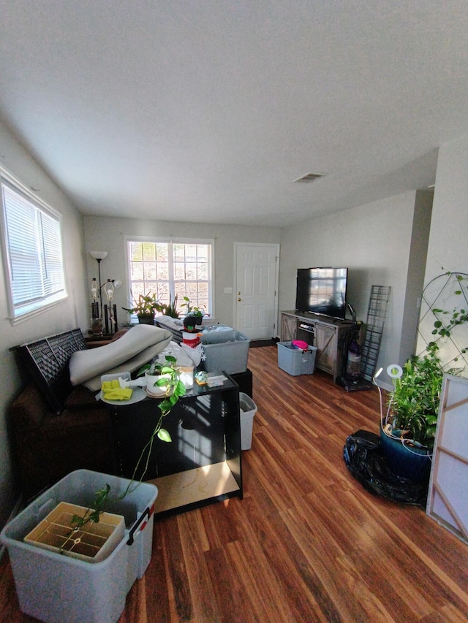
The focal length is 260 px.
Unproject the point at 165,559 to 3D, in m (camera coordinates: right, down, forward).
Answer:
(-0.35, 1.27, 1.33)

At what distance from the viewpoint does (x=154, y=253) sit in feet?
16.0

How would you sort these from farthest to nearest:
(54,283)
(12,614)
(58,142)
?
(54,283), (58,142), (12,614)

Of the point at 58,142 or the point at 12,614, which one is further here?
the point at 58,142

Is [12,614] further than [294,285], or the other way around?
[294,285]

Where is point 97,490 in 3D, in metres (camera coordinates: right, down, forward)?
(-0.73, 0.96, 1.39)

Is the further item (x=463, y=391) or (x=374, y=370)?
(x=374, y=370)

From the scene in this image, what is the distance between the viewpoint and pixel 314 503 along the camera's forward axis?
5.51ft

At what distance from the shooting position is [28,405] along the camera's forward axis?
1.51 m

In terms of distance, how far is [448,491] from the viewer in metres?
1.53

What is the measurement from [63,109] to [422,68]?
190cm

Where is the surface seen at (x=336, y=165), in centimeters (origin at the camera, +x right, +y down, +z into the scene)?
(91, -130, 230)

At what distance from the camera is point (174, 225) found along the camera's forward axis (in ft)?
16.0

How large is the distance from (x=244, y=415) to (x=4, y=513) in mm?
1509

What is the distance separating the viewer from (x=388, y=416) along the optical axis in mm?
2062

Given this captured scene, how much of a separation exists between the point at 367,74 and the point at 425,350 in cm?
188

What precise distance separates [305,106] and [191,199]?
2209 millimetres

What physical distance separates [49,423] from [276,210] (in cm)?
379

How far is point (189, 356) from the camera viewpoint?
1.92m

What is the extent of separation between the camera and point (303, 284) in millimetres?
4398

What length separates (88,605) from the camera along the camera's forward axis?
3.23ft

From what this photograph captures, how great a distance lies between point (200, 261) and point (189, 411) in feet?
12.4

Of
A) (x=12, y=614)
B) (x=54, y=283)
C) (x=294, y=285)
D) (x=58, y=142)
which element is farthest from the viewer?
(x=294, y=285)
